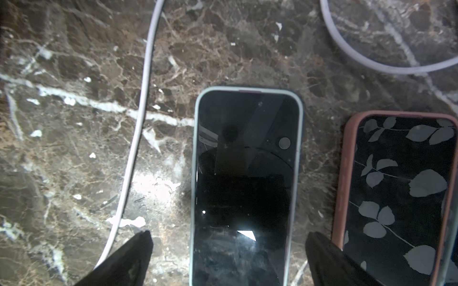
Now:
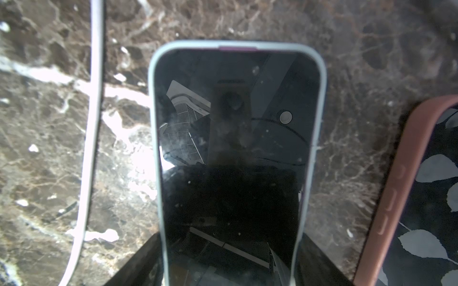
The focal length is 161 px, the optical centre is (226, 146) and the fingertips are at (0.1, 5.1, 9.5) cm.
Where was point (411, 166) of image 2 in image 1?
[350, 158]
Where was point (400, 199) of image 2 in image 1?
[347, 182]
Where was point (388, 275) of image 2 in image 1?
[349, 238]
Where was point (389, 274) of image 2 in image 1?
[349, 237]
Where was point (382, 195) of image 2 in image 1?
[338, 182]
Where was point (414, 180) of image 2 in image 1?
[354, 167]
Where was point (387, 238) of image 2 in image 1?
[344, 212]
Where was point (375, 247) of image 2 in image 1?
[338, 221]
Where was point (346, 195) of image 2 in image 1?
[313, 183]
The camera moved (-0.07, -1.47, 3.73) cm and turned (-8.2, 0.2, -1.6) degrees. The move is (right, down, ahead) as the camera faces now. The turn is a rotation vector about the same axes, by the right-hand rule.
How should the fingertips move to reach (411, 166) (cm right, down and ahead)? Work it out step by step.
In image 1: (350, 158)
Lens distortion: small
Without the rotation = (350, 158) rotated by (8.2, -0.2, 1.6) degrees = (349, 138)
Parallax in x = 349 - 411 = -62 px
Pixels from centre = 349 - 226 = 123 px
Depth = (focal length × move right - pixels from centre × move ahead) / parallax = (161 × (-0.07) - 123 × 3.73) / (-62) = (-11.27 - 458.79) / (-62) = -470.06 / (-62) = 7.6 cm
Right of the camera = (x - centre x) × depth / focal length = (411 - 226) × 7.6 / 161 = 8.7 cm
Down from the camera = (y - centre y) × depth / focal length = (166 - 146) × 7.6 / 161 = 0.9 cm
From the fingertips = (right, down, depth) - fingertips = (8.7, 0.9, 7.6) - (0.1, 5.1, 9.5) = (8.6, -4.2, -1.9) cm
Between the fingers? no
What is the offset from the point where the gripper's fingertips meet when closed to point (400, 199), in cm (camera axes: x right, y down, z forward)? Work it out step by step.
In image 1: (347, 182)
Lens distortion: small
Without the rotation = (347, 182) rotated by (8.2, -0.2, 1.6) degrees = (343, 162)
Parallax in x = 343 - 400 = -57 px
Pixels from centre = 343 - 226 = 117 px
Depth = (focal length × move right - pixels from centre × move ahead) / parallax = (161 × (-0.07) - 117 × 3.73) / (-57) = (-11.27 - 436.41) / (-57) = -447.68 / (-57) = 7.9 cm
Right of the camera ≈ 8.6 cm
Down from the camera ≈ 2.4 cm
From the fingertips = (right, down, depth) - fingertips = (8.6, 2.4, 7.9) - (0.1, 5.1, 9.5) = (8.5, -2.7, -1.6) cm
Between the fingers? no
